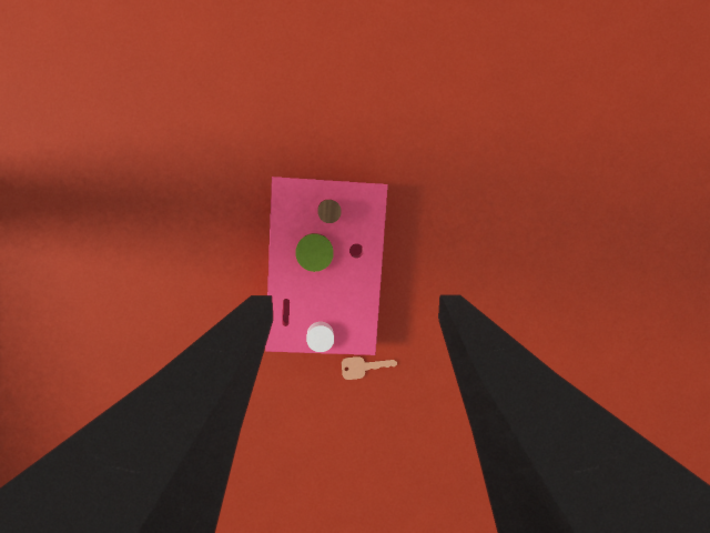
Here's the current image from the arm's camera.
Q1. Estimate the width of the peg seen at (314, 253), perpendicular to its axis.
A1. 29 millimetres.

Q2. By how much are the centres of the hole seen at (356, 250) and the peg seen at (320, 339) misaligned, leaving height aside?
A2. 74 millimetres.

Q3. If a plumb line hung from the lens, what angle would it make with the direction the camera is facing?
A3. 10 deg.

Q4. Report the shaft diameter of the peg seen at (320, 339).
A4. 22 millimetres.

